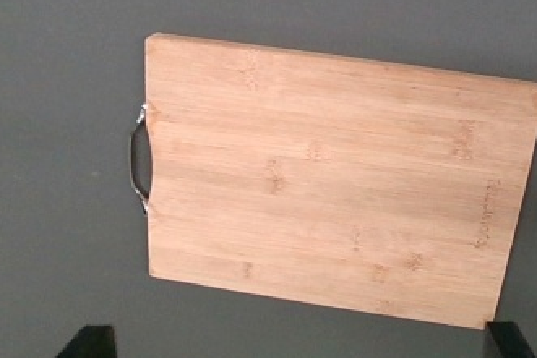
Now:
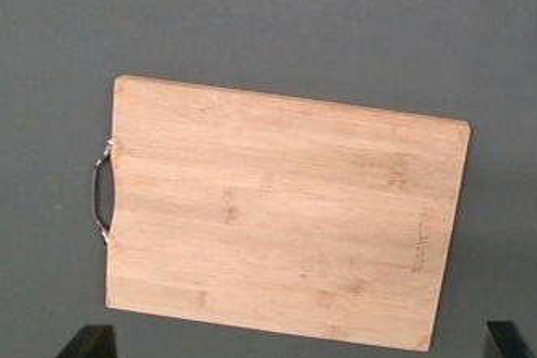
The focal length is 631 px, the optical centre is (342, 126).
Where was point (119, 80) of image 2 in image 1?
[150, 39]
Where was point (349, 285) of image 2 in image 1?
[405, 261]
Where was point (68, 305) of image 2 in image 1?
[112, 272]
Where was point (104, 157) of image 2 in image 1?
[139, 123]
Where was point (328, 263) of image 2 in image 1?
[382, 237]
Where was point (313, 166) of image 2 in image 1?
[366, 133]
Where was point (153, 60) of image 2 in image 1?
[186, 16]
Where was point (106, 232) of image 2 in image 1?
[145, 200]
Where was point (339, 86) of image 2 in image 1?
[396, 44]
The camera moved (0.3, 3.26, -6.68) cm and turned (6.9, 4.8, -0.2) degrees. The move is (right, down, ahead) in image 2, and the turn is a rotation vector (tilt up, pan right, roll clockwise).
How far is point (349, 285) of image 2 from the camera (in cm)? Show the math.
Match in image 1: (405, 261)
Lens distortion: small
Corrected for the turn = (405, 261) rotated by (-6.9, -4.8, 0.2) degrees = (352, 342)
Shift in y = 342 - 285 = 57 px
Pixels from centre = 342 - 126 = 216 px
Depth = (focal length * move down - pixels from centre * move ahead) / shift = (631 * 3.26 - 216 * (-6.68)) / 57 = (2057.06 - (-1442.88)) / 57 = 3499.94 / 57 = 61.4 cm
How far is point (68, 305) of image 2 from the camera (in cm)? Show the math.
Match in image 1: (112, 272)
Lens distortion: small
Corrected for the turn = (112, 272) rotated by (-6.9, -4.8, 0.2) degrees = (39, 361)
Shift in y = 361 - 305 = 56 px
Pixels from centre = 361 - 126 = 235 px
Depth = (focal length * move down - pixels from centre * move ahead) / shift = (631 * 3.26 - 235 * (-6.68)) / 56 = (2057.06 - (-1569.8)) / 56 = 3626.86 / 56 = 64.8 cm
